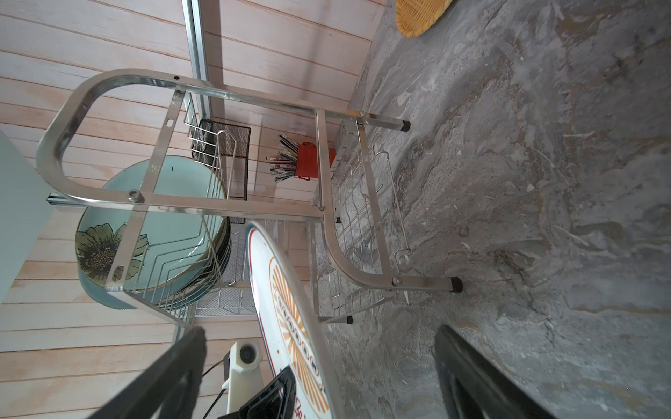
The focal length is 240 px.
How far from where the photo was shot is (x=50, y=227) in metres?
0.824

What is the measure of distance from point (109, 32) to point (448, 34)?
67.3 centimetres

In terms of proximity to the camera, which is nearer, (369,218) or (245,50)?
(369,218)

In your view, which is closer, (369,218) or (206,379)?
(206,379)

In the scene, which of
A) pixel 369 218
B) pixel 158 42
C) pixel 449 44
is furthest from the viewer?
pixel 158 42

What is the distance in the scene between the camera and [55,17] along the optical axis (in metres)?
0.485

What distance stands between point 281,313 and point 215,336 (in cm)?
75.0

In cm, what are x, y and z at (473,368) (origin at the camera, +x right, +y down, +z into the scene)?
(4.7, 4.7, 7.2)

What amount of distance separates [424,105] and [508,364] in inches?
11.63

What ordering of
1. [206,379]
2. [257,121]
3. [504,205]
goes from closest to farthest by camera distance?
[206,379], [504,205], [257,121]

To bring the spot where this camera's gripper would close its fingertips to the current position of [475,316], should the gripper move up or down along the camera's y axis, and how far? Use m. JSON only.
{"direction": "down", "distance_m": 0.055}

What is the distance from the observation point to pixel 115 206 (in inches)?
8.06

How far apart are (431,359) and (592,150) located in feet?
0.833

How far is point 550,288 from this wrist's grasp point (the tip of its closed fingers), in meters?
0.200

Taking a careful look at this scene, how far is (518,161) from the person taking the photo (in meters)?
0.209

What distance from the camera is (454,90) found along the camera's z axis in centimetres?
28.6

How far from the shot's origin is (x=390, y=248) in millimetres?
393

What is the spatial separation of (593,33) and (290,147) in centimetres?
56.5

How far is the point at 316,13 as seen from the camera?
0.500 meters

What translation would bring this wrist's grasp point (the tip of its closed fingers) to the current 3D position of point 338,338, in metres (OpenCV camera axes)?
(0.049, 0.260, 0.487)

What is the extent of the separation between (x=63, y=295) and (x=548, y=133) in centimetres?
117.0

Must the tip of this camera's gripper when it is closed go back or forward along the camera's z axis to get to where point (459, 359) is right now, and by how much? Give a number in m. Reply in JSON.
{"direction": "back", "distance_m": 0.017}

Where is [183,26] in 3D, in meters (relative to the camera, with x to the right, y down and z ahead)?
(-0.293, -0.366, 0.509)

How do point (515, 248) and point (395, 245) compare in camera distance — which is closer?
point (515, 248)

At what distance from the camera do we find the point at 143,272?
30.5 centimetres

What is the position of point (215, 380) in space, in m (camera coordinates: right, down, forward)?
(-0.296, 0.470, 0.672)

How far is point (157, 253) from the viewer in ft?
1.043
